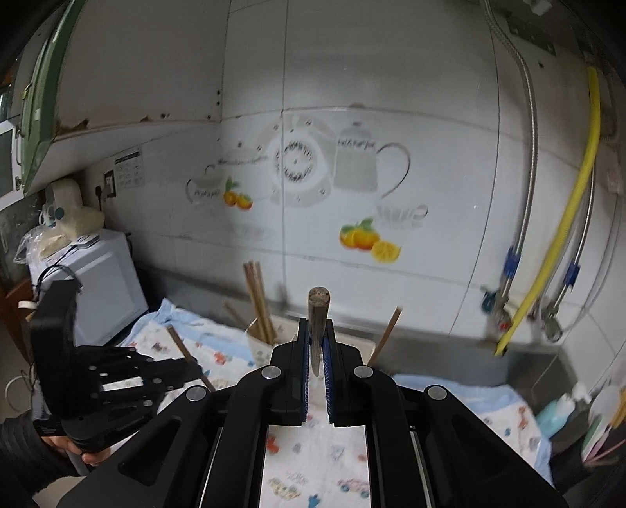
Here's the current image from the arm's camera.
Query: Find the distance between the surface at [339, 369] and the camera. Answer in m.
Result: 0.085
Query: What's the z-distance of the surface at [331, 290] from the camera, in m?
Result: 0.437
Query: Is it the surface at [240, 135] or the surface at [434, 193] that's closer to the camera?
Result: surface at [434, 193]
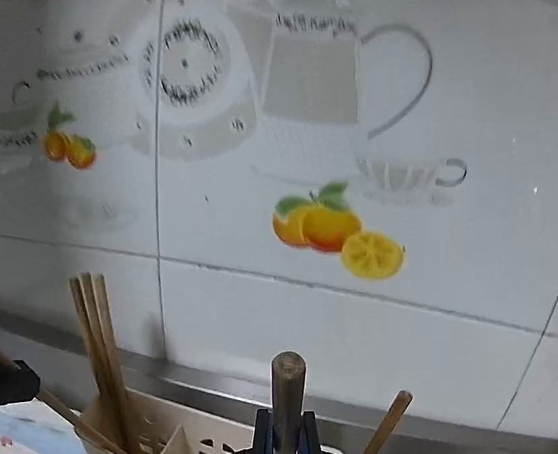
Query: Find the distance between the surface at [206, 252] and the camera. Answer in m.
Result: 0.336
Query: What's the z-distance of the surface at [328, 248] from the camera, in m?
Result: 0.309
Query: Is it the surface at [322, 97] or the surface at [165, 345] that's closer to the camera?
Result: surface at [322, 97]
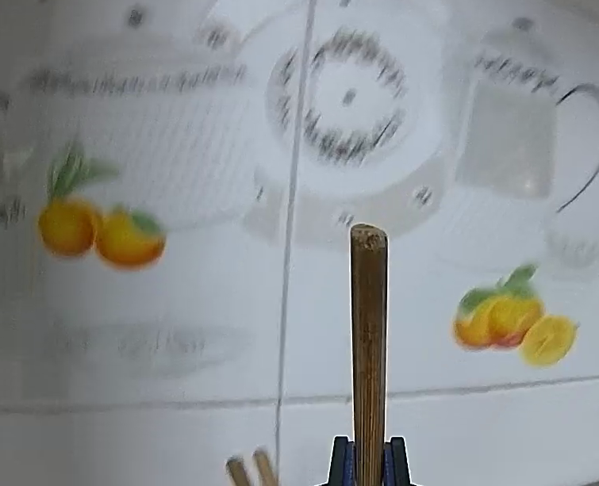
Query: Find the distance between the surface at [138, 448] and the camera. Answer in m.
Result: 0.252
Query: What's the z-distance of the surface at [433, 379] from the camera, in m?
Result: 0.277
